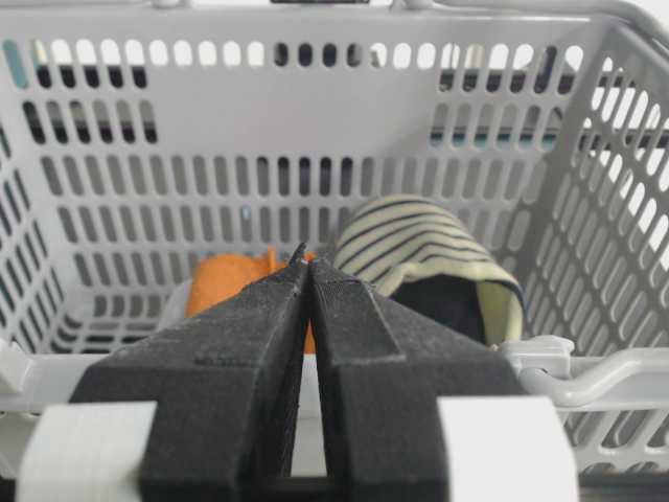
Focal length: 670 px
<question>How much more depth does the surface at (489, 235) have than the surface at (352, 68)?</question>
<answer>About 97 millimetres</answer>
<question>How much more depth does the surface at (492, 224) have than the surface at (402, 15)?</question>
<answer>About 118 millimetres</answer>
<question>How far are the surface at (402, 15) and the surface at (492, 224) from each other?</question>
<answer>About 193 millimetres</answer>
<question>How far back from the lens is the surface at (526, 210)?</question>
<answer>About 527 millimetres</answer>
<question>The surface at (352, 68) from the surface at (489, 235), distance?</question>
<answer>About 186 millimetres</answer>
